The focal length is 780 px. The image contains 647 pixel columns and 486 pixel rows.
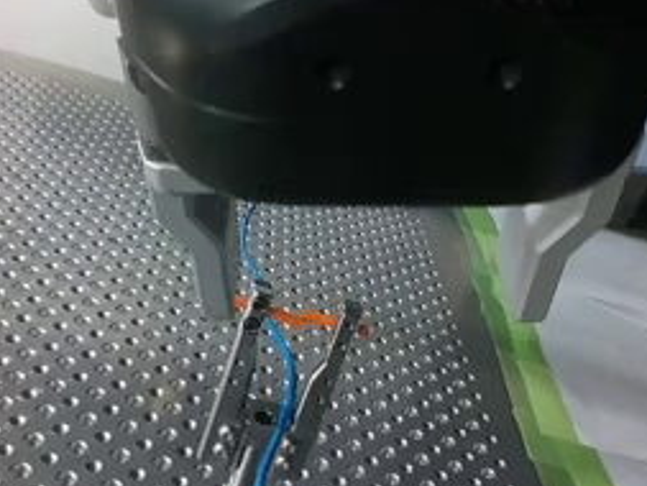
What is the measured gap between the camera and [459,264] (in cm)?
67.1

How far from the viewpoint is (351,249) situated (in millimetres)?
636

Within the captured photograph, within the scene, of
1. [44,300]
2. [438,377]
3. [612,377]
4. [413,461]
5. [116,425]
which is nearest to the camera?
[116,425]

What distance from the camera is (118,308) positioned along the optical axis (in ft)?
1.543

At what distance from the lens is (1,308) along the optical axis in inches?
17.15

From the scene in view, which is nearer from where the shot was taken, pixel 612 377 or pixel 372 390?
pixel 372 390

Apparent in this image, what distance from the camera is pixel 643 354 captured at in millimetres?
651

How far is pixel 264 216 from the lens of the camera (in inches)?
25.25

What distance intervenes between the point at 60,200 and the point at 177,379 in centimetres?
20.5

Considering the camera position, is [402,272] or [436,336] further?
[402,272]

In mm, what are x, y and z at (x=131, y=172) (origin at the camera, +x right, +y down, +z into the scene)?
(-158, -58, 639)

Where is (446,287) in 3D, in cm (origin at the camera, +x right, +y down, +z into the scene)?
(9.9, 3.6, 62.4)

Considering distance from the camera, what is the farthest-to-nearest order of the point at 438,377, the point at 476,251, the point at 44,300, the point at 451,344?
the point at 476,251 → the point at 451,344 → the point at 438,377 → the point at 44,300

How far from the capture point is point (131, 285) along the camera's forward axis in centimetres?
49.5

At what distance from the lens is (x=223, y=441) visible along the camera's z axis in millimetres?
230

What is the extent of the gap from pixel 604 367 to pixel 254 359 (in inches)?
17.87

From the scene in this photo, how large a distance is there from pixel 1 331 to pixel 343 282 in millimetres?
251

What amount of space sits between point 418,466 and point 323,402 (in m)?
0.219

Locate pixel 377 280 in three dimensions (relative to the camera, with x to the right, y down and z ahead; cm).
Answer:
(4.2, 2.9, 60.1)

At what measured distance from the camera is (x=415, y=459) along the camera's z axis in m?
0.427

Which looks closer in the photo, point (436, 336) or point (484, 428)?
point (484, 428)

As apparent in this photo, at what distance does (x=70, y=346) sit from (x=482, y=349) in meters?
0.285

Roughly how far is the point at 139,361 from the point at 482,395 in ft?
0.724
